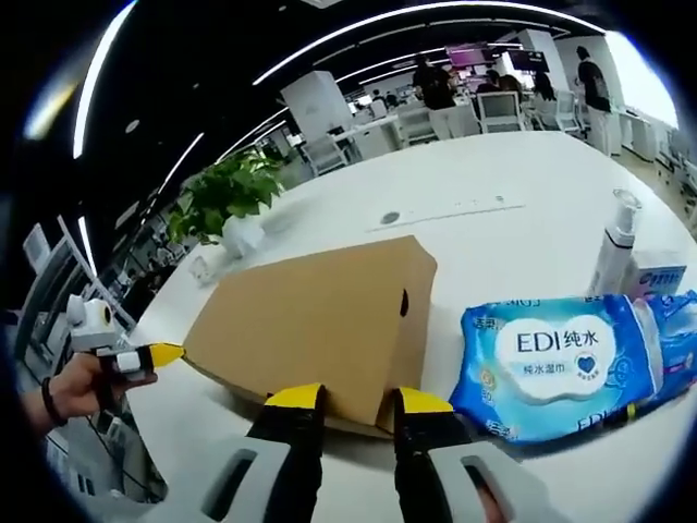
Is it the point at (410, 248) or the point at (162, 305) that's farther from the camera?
the point at (162, 305)
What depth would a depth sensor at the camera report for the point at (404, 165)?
66.5 centimeters
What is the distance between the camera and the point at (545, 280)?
19.7 centimeters
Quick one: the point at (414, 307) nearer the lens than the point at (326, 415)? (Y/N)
N
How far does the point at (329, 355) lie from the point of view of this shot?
13.0 centimeters
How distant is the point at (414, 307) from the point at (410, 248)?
4.4 centimeters
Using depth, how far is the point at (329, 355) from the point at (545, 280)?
24.0 centimeters
